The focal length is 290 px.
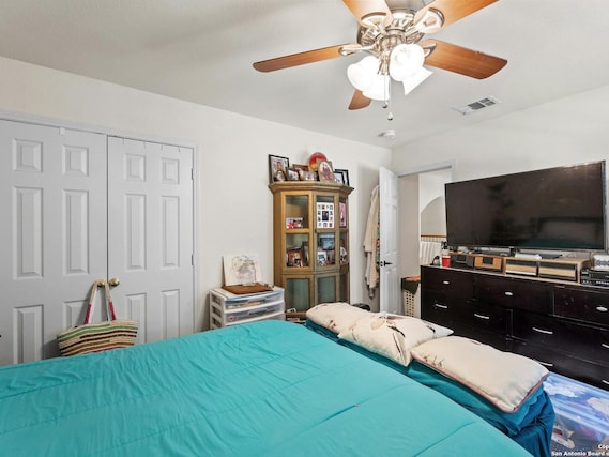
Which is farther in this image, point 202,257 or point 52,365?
point 202,257

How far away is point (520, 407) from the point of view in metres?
1.08

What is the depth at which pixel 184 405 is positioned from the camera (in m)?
1.04

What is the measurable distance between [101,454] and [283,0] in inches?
77.5

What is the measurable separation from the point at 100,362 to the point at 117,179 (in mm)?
1507

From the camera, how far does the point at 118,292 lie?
233 cm

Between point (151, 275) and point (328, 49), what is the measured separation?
2.17 meters

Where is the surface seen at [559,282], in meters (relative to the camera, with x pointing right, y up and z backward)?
(1.96, -0.41, -2.28)

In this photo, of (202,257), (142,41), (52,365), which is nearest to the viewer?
(52,365)

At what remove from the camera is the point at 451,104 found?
2723 millimetres

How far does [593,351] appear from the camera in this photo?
6.86 ft

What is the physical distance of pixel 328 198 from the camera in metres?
3.19

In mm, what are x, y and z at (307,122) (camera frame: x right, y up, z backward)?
(33, 1141, -3145)

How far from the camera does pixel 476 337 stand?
108 inches

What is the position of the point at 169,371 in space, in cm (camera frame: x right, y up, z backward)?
(-60, -64, -129)

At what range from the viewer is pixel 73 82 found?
2.17 m

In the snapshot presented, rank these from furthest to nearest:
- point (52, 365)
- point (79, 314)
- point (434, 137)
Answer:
point (434, 137), point (79, 314), point (52, 365)

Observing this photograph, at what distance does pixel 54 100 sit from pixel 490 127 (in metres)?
3.92

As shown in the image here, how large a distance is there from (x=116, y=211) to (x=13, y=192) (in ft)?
2.00

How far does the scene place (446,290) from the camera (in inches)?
119

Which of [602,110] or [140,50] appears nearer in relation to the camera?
[140,50]

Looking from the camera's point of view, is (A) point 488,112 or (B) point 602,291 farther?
(A) point 488,112

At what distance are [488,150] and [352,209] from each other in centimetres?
159
